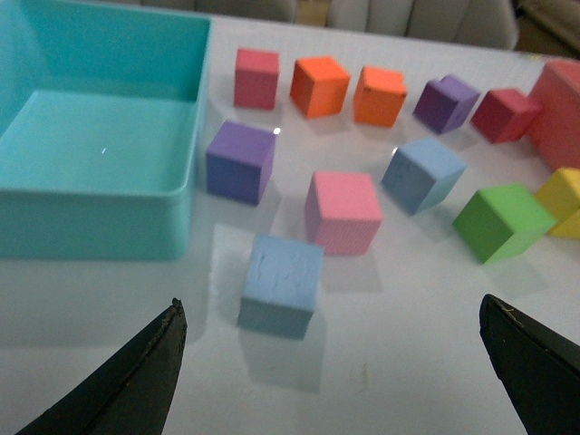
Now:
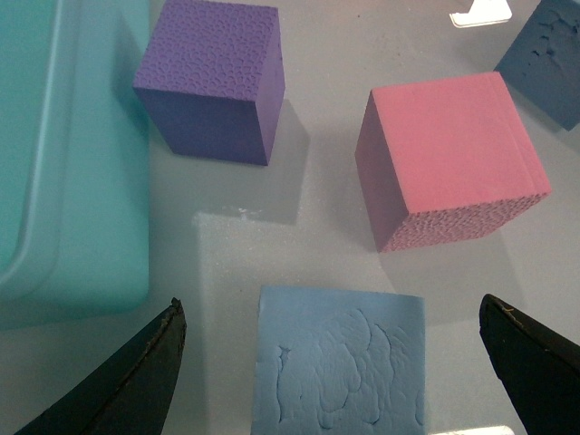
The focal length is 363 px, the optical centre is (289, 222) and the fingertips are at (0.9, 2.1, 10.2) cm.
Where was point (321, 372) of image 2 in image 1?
[277, 265]
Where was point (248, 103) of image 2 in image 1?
[258, 167]
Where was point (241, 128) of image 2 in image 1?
[250, 180]
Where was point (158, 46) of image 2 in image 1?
[219, 138]
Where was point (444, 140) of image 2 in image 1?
[341, 194]
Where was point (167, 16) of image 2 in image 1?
[224, 128]
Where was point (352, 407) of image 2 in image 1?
[288, 279]
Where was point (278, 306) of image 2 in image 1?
[263, 241]
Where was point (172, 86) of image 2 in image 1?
[224, 155]
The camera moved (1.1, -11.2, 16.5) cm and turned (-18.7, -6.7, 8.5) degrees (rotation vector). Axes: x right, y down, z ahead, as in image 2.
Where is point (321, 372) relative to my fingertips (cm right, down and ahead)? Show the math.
In image 1: (277, 265)
Lens distortion: small
Corrected for the turn = (277, 265) rotated by (18.7, 6.7, -8.5) degrees = (318, 144)
Shift in y = 144 - 372 = -228 px
Pixels from centre = 144 - 222 = -78 px
Depth = (focal length × move down - pixels from centre × move ahead) / shift = (363 × (-11.2) - (-78) × 16.5) / (-228) = (-4065.6 - (-1287)) / (-228) = -2778.6 / (-228) = 12.2 cm
Right of the camera = (x - centre x) × depth / focal length = (321 - 289) × 12.2 / 363 = 1.1 cm
Down from the camera = (y - centre y) × depth / focal length = (372 - 222) × 12.2 / 363 = 5.0 cm
From the fingertips = (right, down, depth) - fingertips = (1.1, 5.0, 12.2) - (0.9, 2.1, 10.2) = (0.2, 2.9, 2.0) cm
Between the fingers? no
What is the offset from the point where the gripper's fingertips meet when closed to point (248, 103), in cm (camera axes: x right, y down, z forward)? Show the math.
In image 1: (258, 167)
Lens distortion: small
Corrected for the turn = (258, 167) rotated by (18.7, 6.7, -8.5) degrees = (282, 38)
Shift in y = 38 - 103 = -65 px
Pixels from centre = 38 - 222 = -184 px
Depth = (focal length × move down - pixels from centre × move ahead) / shift = (363 × (-11.2) - (-184) × 16.5) / (-65) = (-4065.6 - (-3036)) / (-65) = -1029.6 / (-65) = 15.8 cm
Right of the camera = (x - centre x) × depth / focal length = (248 - 289) × 15.8 / 363 = -1.8 cm
Down from the camera = (y - centre y) × depth / focal length = (103 - 222) × 15.8 / 363 = -5.2 cm
From the fingertips = (right, down, depth) - fingertips = (-1.8, -5.2, 15.8) - (0.9, 2.1, 10.2) = (-2.7, -7.3, 5.6) cm
Between the fingers? no
